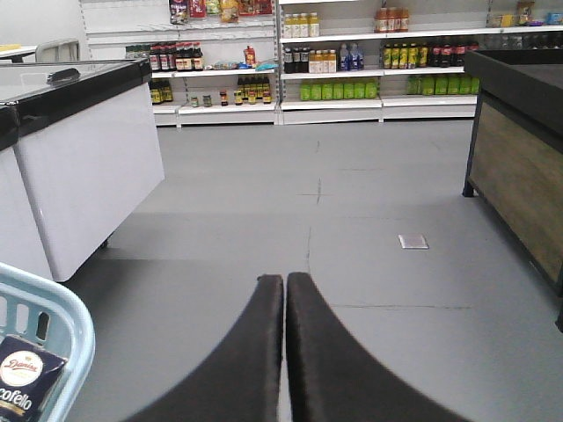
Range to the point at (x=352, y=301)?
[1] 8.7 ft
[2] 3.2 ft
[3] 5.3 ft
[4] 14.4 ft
[3]

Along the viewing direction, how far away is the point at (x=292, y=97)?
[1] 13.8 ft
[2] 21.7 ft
[1]

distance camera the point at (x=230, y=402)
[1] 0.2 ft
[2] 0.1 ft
[1]

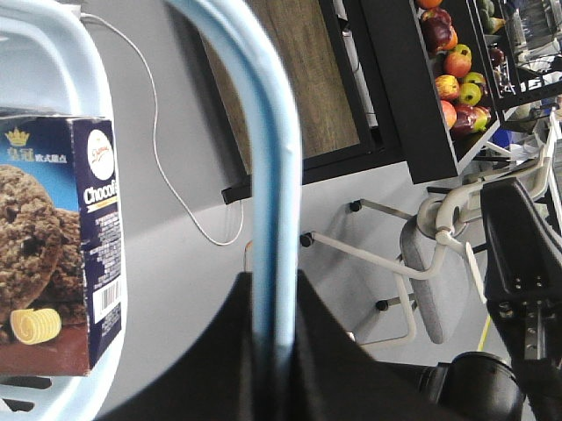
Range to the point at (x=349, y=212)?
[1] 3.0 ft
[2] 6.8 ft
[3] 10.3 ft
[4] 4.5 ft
[2]

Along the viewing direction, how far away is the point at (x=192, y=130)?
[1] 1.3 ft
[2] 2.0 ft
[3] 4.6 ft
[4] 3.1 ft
[3]

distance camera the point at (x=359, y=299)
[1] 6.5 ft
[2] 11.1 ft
[1]

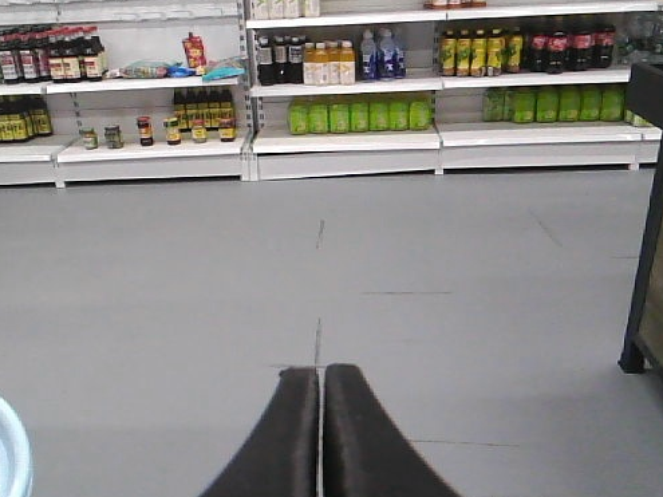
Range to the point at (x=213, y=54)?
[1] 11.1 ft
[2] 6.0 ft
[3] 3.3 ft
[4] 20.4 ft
[1]

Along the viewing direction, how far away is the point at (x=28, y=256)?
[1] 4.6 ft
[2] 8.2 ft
[2]

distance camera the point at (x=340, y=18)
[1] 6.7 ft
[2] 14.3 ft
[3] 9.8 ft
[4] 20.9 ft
[3]

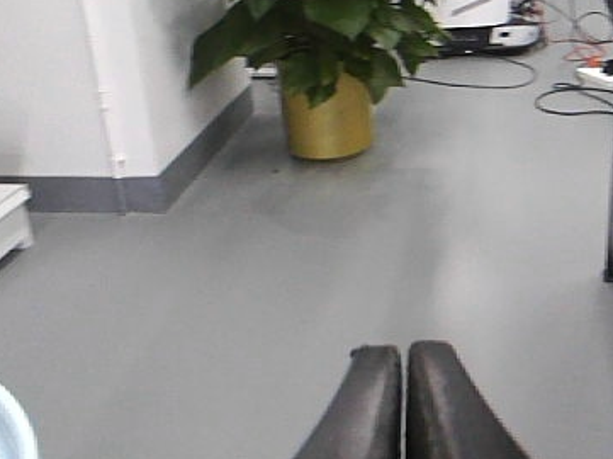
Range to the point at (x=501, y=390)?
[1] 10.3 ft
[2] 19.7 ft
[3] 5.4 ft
[3]

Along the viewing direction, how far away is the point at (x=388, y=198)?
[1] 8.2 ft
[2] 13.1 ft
[1]

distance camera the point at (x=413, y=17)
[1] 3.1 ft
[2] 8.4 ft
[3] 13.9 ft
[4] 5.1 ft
[2]

